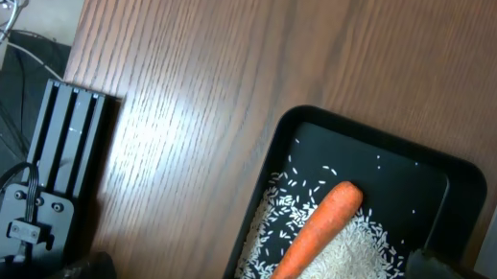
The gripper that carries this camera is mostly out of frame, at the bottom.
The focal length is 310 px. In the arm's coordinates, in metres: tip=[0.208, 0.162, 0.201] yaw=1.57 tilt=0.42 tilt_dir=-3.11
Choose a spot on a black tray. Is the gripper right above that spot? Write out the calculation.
Black tray: pixel (432, 175)
Spot straight below the gripper: (263, 185)
Offset right in the picture ~ 0.162 m
Offset up in the picture ~ 0.010 m
Picture right, in the arm's axes = (cos(yaw), sin(yaw)) = (cos(1.57), sin(1.57)) = (0.001, 1.000)
Picture up, in the arm's axes = (-sin(yaw), cos(yaw)) = (-1.000, 0.001)
Move = offset right * picture right + offset up * picture up = 0.162 * (0.001, 1.000) + 0.010 * (-1.000, 0.001) = (-0.010, 0.162) m
New position = tip + move = (0.208, 0.162) + (-0.010, 0.162) = (0.198, 0.324) m
Distance to move = sqrt((-0.010)**2 + 0.162**2) = 0.162 m
Lined up (within 0.02 m)? 0.162 >= 0.02, so no
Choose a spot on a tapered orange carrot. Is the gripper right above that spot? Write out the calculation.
Tapered orange carrot: pixel (315, 235)
Spot straight below the gripper: (263, 185)
Offset right in the picture ~ 0.048 m
Offset up in the picture ~ -0.043 m
Picture right, in the arm's axes = (cos(yaw), sin(yaw)) = (cos(1.57), sin(1.57)) = (0.001, 1.000)
Picture up, in the arm's axes = (-sin(yaw), cos(yaw)) = (-1.000, 0.001)
Move = offset right * picture right + offset up * picture up = 0.048 * (0.001, 1.000) + (-0.043) * (-1.000, 0.001) = (0.043, 0.048) m
New position = tip + move = (0.208, 0.162) + (0.043, 0.048) = (0.251, 0.210) m
Distance to move = sqrt(0.043**2 + 0.048**2) = 0.064 m
Lined up (within 0.02 m)? 0.064 >= 0.02, so no
